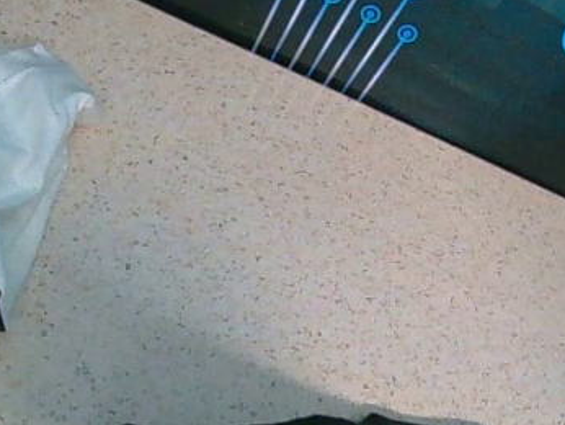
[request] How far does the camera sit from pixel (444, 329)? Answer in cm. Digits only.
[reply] 51.4
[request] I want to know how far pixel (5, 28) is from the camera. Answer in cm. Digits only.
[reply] 50.0
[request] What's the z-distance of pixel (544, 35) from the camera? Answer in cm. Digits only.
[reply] 52.8
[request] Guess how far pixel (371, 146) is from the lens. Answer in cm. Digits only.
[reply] 59.0
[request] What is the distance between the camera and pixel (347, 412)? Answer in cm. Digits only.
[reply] 44.2
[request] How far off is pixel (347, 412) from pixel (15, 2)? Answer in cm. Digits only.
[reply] 39.7
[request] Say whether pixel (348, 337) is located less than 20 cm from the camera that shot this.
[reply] no
